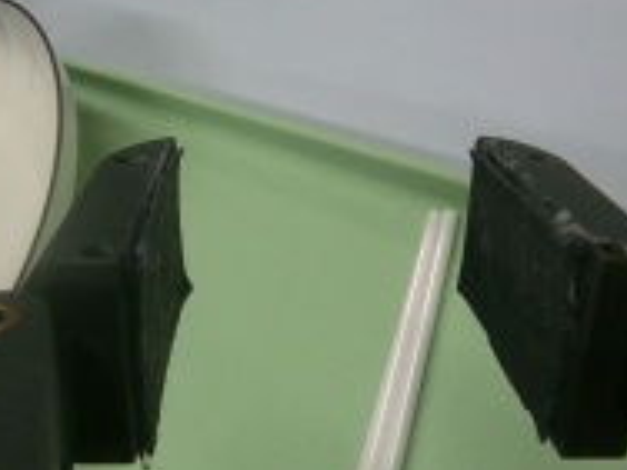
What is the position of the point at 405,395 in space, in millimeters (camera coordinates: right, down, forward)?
(22, 38, 174)

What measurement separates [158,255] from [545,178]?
52mm

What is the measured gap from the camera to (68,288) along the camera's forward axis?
0.08 m

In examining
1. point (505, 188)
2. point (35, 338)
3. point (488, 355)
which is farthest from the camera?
point (488, 355)

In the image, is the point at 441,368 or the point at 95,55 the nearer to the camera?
the point at 441,368

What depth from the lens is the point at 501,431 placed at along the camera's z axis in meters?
0.16

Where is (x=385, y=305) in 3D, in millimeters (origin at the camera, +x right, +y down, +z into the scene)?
(18, 18, 190)

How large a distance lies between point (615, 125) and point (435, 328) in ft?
0.22

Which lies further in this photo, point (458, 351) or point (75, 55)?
point (75, 55)

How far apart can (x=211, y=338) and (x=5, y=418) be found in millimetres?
157

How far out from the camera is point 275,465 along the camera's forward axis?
0.611ft

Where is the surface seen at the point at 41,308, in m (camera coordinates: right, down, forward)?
(-0.029, 0.008, 0.075)

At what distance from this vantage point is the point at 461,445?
0.538ft

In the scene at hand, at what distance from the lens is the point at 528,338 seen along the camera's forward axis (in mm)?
93

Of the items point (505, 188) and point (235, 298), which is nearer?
point (505, 188)

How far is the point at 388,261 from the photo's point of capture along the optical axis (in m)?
0.20

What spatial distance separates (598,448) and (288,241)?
139mm

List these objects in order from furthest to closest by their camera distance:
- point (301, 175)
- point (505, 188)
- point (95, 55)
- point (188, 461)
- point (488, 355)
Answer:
point (95, 55)
point (301, 175)
point (188, 461)
point (488, 355)
point (505, 188)

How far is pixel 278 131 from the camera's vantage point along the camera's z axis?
230mm

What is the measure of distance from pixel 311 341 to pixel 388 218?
40 millimetres

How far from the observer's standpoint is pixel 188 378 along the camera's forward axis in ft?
0.70

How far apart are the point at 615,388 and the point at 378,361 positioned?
103mm

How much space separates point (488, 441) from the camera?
0.16 m
